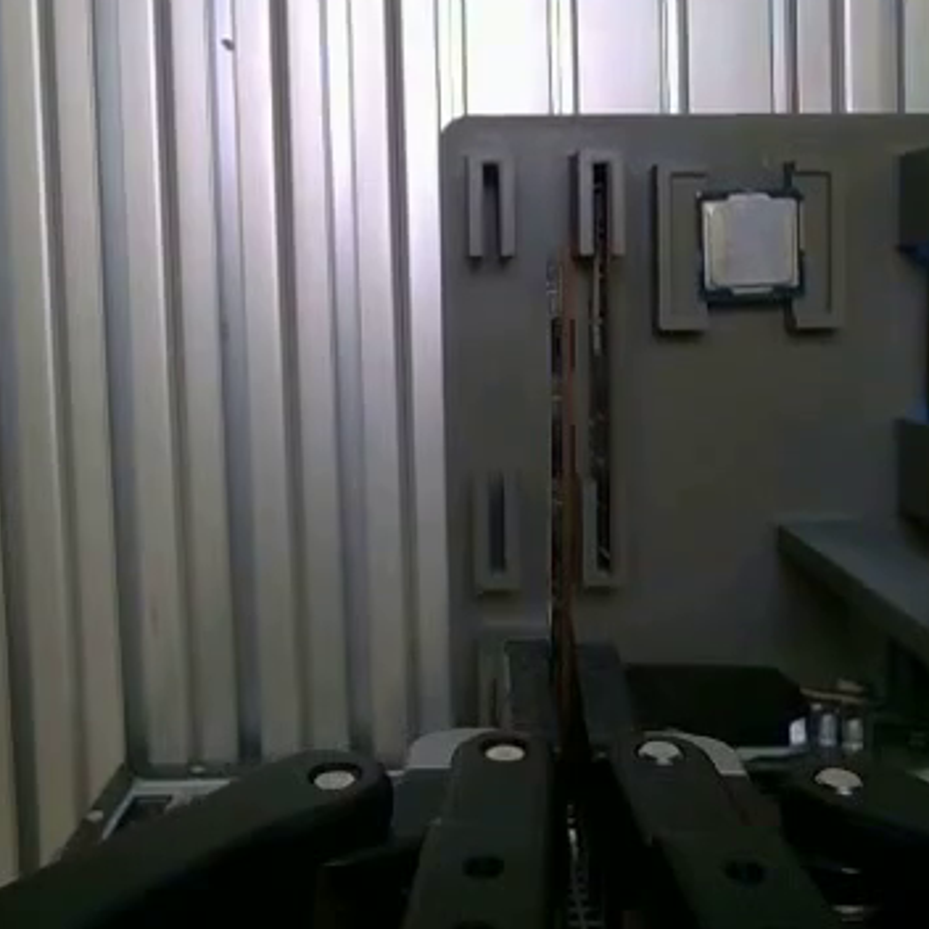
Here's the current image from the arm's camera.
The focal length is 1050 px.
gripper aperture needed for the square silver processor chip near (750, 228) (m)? approx. 0.033 metres
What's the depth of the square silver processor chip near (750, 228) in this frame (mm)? approx. 348 millimetres
